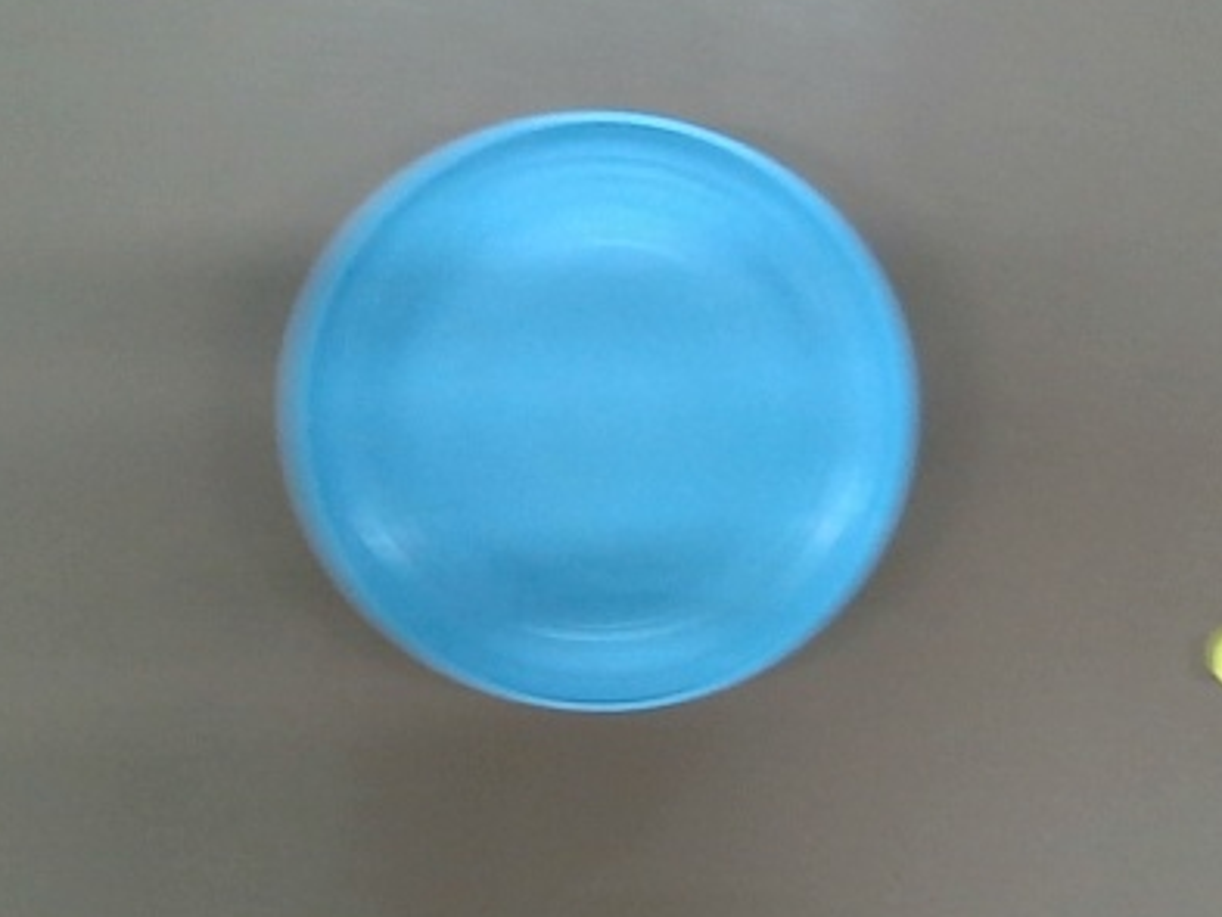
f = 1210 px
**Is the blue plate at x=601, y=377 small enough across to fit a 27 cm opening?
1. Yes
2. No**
1. Yes

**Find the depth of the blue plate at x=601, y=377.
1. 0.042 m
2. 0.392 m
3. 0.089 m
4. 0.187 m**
2. 0.392 m

